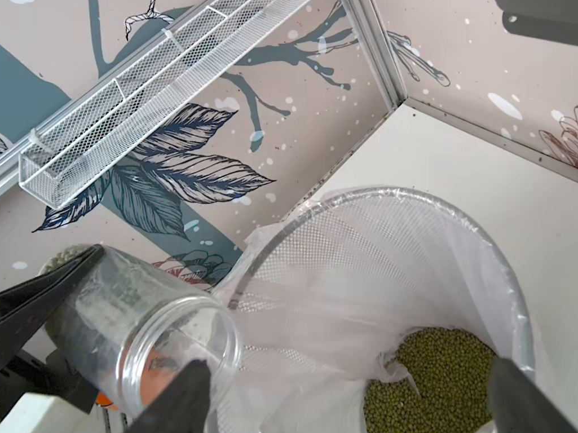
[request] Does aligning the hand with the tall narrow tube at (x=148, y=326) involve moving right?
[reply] No.
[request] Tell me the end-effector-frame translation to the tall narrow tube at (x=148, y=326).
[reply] Left 11.0 cm, then down 8.0 cm, then forward 8.5 cm.
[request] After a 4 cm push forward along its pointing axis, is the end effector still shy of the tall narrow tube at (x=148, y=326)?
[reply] Yes.
